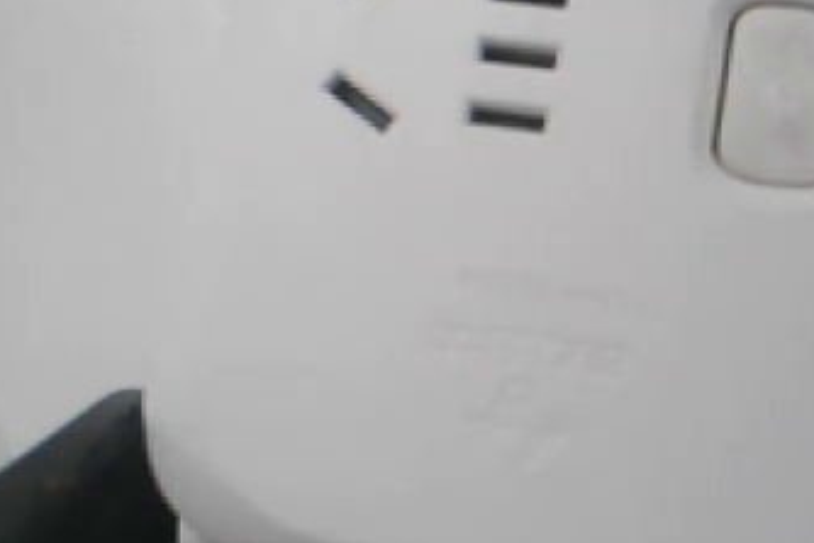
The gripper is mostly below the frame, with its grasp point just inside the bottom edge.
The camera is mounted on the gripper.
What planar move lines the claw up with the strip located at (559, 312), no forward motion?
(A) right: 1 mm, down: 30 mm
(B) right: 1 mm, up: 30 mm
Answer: (B) right: 1 mm, up: 30 mm
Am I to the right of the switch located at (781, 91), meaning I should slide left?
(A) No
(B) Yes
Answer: (A) No
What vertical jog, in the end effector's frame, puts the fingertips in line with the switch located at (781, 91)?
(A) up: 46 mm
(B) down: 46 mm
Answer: (A) up: 46 mm
